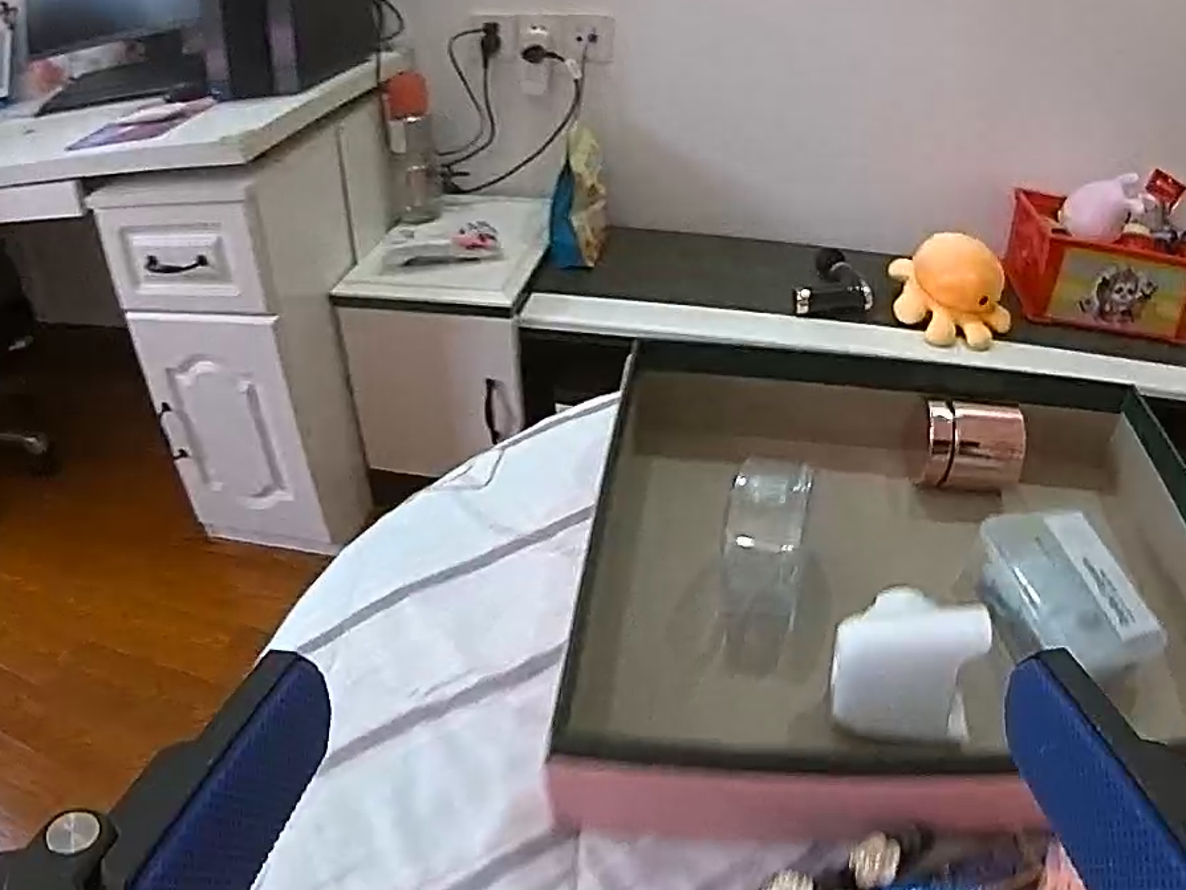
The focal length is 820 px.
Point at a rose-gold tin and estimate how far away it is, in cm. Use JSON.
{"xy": [975, 445], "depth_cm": 37.9}
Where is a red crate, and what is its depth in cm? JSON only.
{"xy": [1112, 272], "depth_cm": 116.0}
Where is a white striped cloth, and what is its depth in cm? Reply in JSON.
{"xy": [442, 743], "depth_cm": 27.7}
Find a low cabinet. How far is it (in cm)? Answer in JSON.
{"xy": [813, 318], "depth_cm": 118.7}
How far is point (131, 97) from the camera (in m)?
1.118
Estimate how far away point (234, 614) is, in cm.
117.2
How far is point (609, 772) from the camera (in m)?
0.230
